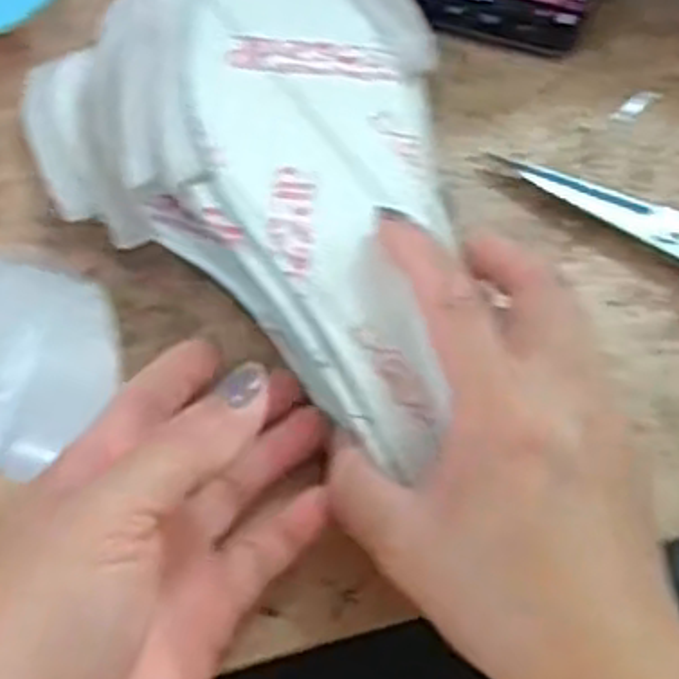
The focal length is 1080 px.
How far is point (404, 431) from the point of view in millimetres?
346

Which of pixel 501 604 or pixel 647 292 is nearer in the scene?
pixel 501 604

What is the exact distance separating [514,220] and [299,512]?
15.1cm

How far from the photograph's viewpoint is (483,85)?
1.476 ft

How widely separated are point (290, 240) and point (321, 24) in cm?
8.8

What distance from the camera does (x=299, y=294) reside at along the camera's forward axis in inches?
13.88

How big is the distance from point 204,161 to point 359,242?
0.059 m

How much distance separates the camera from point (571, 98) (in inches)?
17.75

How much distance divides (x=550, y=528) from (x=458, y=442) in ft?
0.113

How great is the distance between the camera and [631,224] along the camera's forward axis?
41.9cm

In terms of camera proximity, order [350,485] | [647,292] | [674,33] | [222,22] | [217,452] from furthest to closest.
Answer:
1. [674,33]
2. [647,292]
3. [222,22]
4. [350,485]
5. [217,452]

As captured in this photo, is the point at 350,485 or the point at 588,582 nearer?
the point at 588,582

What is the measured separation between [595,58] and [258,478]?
0.236 meters

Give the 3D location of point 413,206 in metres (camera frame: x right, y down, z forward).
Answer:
(0.025, -0.046, 0.368)

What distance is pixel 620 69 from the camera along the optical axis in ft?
1.506

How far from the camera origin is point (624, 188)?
1.421 ft

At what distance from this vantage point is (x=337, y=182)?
366 mm

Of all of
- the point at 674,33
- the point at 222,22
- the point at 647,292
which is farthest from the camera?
the point at 674,33

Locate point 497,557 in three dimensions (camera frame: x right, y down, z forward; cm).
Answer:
(4.4, 6.0, 30.7)

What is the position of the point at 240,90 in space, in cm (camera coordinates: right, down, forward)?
(-3.4, -8.6, 36.9)

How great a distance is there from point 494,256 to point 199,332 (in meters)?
0.111

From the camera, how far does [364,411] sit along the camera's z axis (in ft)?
1.136

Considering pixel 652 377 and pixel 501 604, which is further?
pixel 652 377
